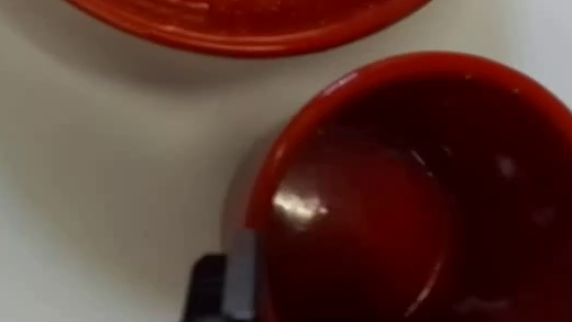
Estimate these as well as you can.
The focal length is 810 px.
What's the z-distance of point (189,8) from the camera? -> Close to 0.224 m.
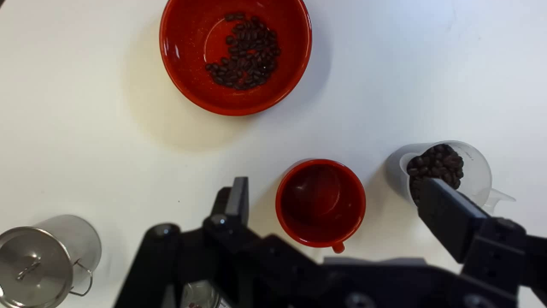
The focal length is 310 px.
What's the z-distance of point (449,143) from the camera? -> Close to 0.323 m.
